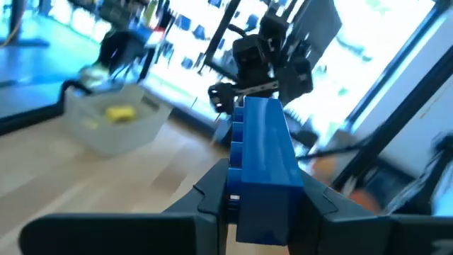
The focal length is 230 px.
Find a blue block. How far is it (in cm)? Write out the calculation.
Position in the image: (266, 184)
Edges: (230, 168), (300, 174)
Span in pixels = √((300 - 230)² + (174 - 168)²) = 70 px
Real span ≈ 2.4 cm
Depth = focal length × real span / span in pixels = 230 × 2.4 / 70 = 7.9 cm
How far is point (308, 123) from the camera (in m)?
1.235
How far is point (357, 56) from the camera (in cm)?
310.9
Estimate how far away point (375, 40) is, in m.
3.001
